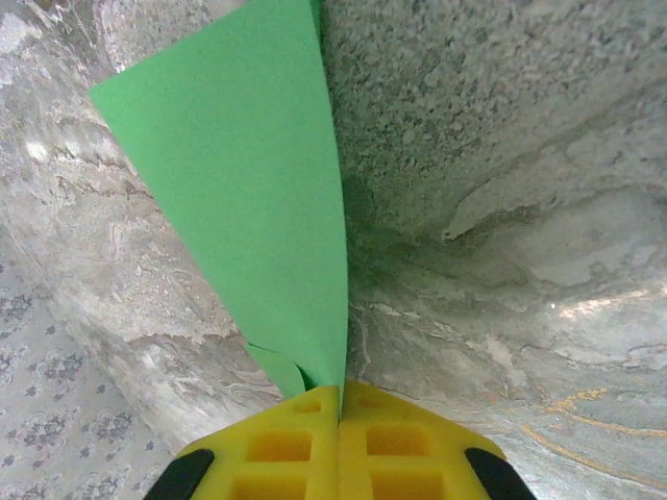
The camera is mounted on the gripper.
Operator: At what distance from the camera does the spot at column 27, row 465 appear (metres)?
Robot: 0.541 metres
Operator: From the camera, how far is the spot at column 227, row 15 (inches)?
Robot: 3.7 inches
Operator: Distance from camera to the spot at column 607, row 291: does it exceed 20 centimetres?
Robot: no
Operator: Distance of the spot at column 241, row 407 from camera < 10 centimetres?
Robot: no
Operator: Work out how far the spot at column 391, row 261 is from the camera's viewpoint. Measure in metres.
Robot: 0.106 metres
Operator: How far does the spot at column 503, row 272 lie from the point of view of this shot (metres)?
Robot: 0.087 metres
